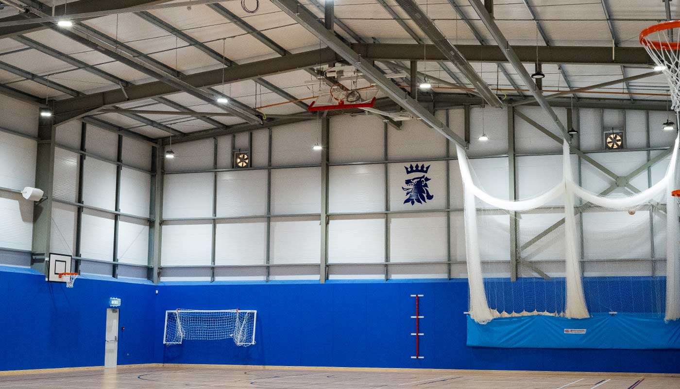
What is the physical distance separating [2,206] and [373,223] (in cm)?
1374

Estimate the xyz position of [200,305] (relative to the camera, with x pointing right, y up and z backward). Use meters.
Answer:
(-5.96, -4.72, -30.81)

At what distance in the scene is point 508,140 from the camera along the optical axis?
28.1m

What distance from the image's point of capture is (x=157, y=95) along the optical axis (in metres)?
24.7

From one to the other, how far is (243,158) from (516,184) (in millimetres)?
11677

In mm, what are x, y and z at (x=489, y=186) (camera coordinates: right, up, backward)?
(5835, 294, -28203)

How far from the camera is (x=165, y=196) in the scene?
1275 inches

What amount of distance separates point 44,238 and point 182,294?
7.15 meters

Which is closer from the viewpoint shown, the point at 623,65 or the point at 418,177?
the point at 623,65

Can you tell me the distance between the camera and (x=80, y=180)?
2816 cm

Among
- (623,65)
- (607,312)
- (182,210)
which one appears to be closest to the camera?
(623,65)

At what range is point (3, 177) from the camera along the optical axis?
24.7m

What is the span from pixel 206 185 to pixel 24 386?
14.0 metres

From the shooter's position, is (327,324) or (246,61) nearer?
(246,61)

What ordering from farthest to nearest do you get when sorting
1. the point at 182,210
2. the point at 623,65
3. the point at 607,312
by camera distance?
the point at 182,210, the point at 607,312, the point at 623,65

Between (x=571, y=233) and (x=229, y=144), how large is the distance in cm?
1530

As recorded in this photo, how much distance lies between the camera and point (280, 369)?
28.9 metres

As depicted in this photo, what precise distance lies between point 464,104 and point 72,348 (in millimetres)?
17620

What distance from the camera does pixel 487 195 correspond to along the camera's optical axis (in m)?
25.2

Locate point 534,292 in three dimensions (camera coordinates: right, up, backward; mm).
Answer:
(7128, -3586, -26453)

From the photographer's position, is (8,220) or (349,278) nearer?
(8,220)

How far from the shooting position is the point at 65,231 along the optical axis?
27.1 metres

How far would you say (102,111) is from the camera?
85.4 feet
